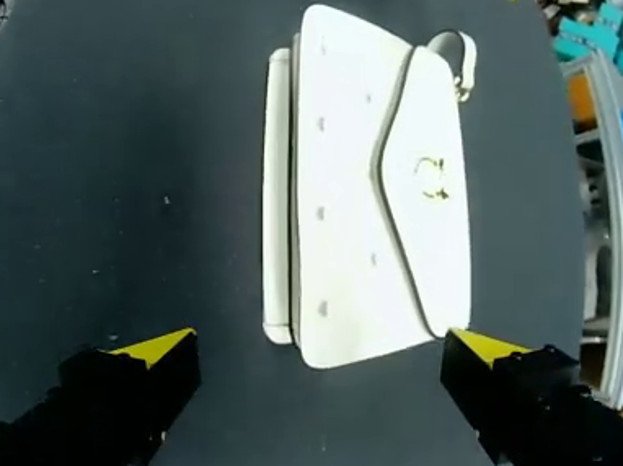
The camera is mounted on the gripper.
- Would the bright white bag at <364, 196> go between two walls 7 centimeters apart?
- No.
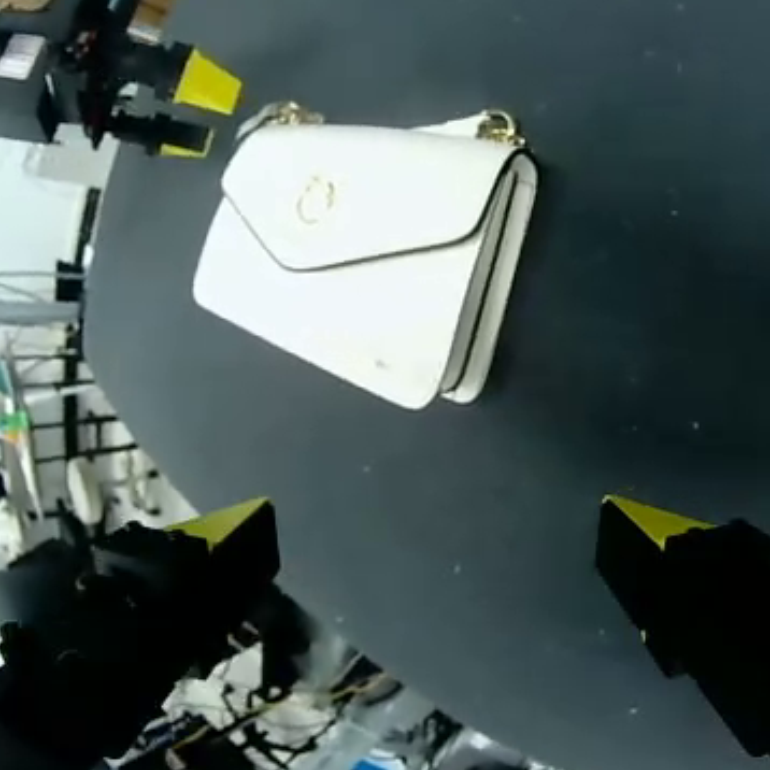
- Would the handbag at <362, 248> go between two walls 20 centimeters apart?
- Yes.
